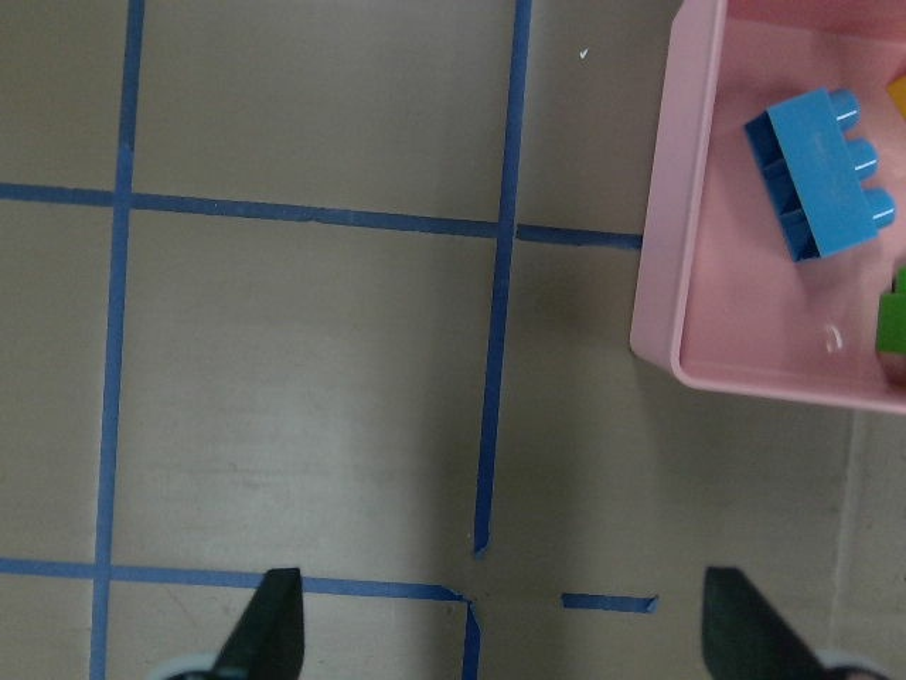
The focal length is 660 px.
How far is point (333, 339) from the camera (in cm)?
41.9
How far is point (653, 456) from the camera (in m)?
0.428
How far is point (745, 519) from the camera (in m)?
0.431
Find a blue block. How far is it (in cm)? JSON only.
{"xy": [813, 169], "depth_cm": 38.6}
